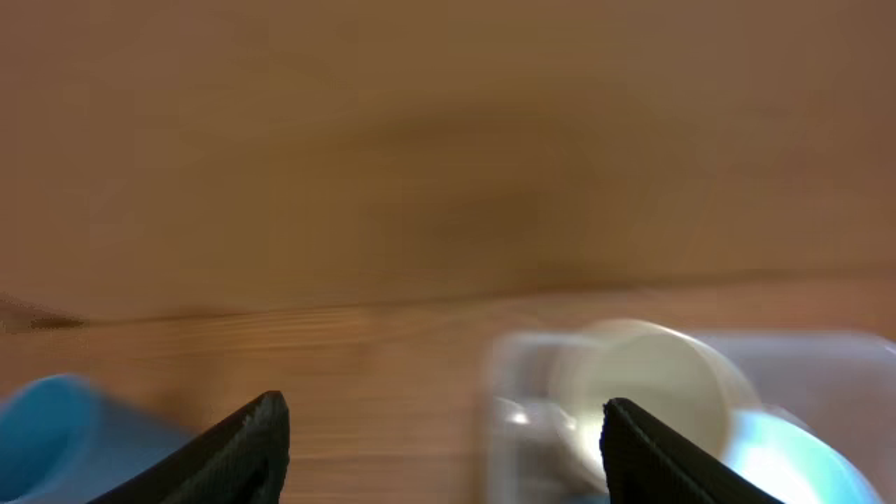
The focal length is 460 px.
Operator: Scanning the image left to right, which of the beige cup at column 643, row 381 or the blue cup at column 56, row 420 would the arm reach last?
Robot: the beige cup
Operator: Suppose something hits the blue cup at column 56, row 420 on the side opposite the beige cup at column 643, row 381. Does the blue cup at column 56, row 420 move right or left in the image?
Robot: right
